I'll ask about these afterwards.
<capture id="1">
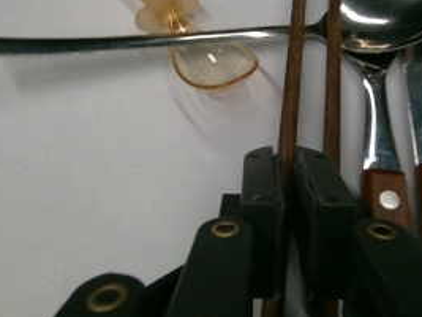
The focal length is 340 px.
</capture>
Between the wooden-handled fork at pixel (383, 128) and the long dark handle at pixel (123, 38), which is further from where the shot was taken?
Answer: The long dark handle
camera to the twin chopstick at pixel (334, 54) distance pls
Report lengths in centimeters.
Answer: 12.1cm
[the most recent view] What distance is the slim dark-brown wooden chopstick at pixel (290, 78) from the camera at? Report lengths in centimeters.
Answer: 12.6cm
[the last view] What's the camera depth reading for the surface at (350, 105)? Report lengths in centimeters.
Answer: 12.1cm
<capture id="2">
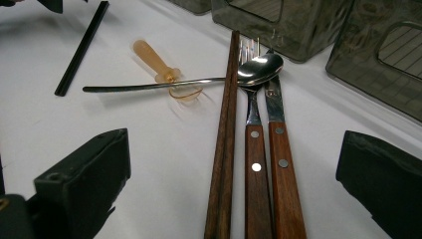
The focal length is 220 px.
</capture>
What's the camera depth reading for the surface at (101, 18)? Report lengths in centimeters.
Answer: 33.9cm
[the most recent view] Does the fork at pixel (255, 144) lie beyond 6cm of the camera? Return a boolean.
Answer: True
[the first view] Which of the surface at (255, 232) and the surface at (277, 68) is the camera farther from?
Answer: The surface at (277, 68)
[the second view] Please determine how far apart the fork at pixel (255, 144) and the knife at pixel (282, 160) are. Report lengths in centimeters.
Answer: 2.0cm
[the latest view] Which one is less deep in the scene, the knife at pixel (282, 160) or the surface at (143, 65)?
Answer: The knife at pixel (282, 160)
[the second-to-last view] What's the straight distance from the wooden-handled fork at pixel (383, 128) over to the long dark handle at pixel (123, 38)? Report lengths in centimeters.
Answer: 10.0cm
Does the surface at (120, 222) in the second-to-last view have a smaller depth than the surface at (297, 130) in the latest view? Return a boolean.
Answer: True
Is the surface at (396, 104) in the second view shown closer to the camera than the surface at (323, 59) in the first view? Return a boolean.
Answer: False
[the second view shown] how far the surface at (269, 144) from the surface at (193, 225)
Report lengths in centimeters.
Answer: 7.6cm
